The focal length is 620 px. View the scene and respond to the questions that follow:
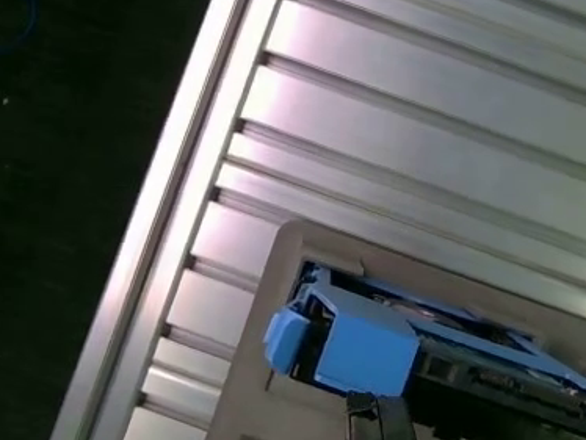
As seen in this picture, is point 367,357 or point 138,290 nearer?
point 367,357

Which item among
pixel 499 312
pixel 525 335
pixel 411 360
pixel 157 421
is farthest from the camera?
pixel 157 421

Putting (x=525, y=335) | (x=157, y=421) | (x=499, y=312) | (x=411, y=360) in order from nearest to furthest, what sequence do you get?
1. (x=411, y=360)
2. (x=525, y=335)
3. (x=499, y=312)
4. (x=157, y=421)

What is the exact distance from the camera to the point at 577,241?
332 mm

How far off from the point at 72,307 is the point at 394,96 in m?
0.992

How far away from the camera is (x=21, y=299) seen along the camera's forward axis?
1.193 m

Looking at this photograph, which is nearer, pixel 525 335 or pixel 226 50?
pixel 525 335

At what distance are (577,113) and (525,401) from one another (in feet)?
0.664

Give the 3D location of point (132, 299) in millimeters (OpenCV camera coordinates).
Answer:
(-88, 44, 355)

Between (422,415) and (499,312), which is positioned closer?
(422,415)

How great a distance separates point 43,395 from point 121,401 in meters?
0.945

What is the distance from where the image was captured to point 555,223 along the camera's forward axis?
13.05 inches

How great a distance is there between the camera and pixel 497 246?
1.098ft

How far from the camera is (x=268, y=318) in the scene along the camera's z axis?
0.337 meters

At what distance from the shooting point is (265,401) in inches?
13.24

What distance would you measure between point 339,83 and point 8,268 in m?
1.029

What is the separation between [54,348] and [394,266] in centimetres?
101.1

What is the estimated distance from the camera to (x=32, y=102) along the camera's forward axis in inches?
46.59

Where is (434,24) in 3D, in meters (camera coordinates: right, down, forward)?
(0.079, -0.109, 0.333)

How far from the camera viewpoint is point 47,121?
46.51 inches

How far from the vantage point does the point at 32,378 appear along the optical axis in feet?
3.926

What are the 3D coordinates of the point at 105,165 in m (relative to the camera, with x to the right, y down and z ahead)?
(-0.345, -0.103, 1.173)

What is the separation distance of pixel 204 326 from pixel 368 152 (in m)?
0.131
